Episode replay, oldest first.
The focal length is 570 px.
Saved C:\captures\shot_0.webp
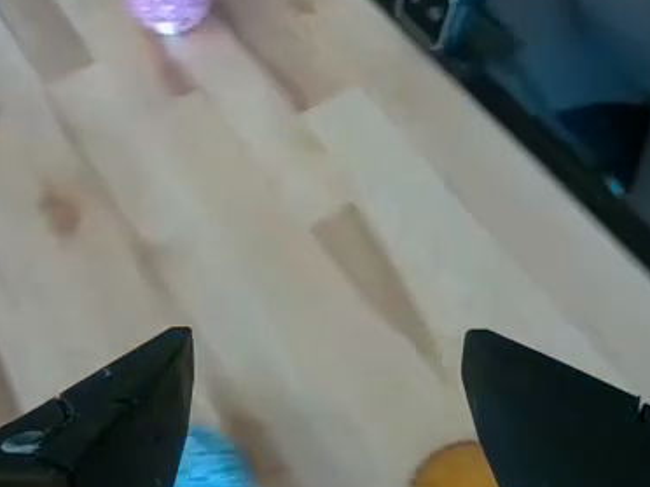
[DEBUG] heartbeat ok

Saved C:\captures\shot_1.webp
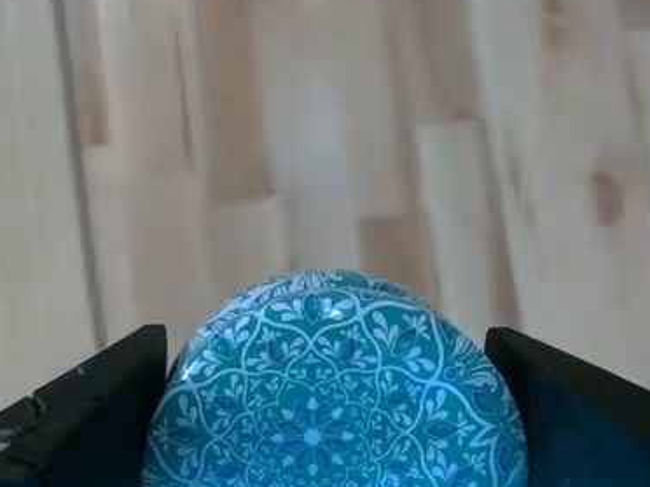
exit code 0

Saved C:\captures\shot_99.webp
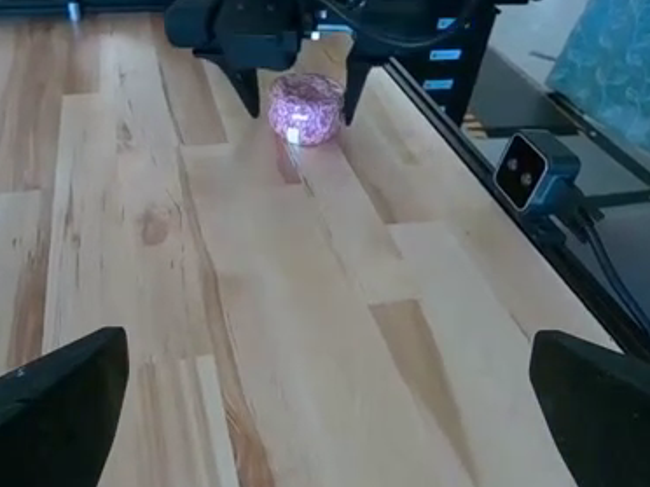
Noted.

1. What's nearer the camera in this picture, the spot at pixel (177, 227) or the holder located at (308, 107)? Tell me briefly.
The spot at pixel (177, 227) is nearer the lens.
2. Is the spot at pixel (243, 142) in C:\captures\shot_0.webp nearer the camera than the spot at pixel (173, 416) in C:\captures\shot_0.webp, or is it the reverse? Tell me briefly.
It looks like the spot at pixel (173, 416) in C:\captures\shot_0.webp is nearer.
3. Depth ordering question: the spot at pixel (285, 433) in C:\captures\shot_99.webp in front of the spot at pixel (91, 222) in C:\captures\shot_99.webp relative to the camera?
Yes
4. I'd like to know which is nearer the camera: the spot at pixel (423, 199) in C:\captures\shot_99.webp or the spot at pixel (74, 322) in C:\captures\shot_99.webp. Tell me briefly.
The spot at pixel (74, 322) in C:\captures\shot_99.webp, by the look of it.
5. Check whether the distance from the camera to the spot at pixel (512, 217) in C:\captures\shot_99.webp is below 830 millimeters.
Yes
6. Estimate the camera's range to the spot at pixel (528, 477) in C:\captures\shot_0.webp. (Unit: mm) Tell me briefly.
Estimated at 86 millimeters.
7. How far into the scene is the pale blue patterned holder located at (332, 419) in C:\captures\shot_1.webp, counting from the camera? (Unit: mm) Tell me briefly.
Estimated at 81 millimeters.
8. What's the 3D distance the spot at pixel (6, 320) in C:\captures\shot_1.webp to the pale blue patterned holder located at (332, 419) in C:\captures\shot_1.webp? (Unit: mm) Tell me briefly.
Somewhere around 137 millimeters.
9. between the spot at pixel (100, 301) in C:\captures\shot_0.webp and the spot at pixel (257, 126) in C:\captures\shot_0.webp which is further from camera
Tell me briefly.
The spot at pixel (257, 126) in C:\captures\shot_0.webp, I'd say.
